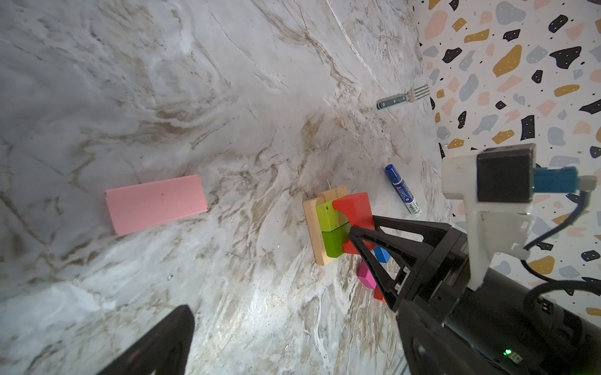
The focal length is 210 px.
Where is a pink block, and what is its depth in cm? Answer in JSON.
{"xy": [155, 202], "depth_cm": 15.4}
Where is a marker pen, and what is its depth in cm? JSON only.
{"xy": [403, 189], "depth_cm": 39.9}
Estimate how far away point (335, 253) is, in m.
0.247
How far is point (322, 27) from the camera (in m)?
0.316
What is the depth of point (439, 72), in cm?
61.5
